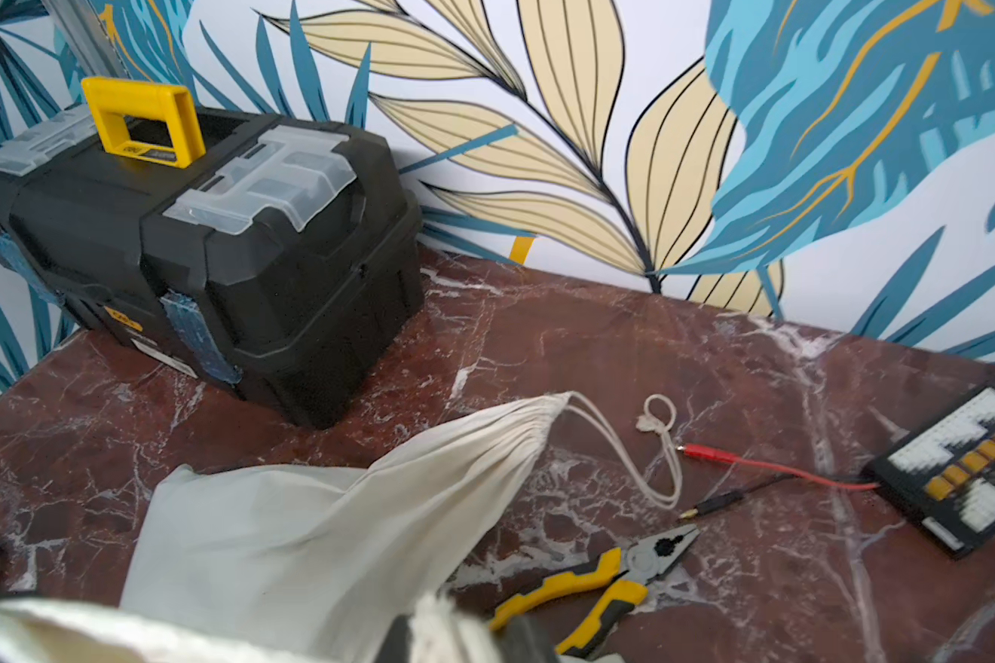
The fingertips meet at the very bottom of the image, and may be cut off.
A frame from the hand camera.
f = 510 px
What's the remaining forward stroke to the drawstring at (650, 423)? 28 cm
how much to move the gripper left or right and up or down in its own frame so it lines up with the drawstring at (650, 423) 15 cm to the right, 15 cm down
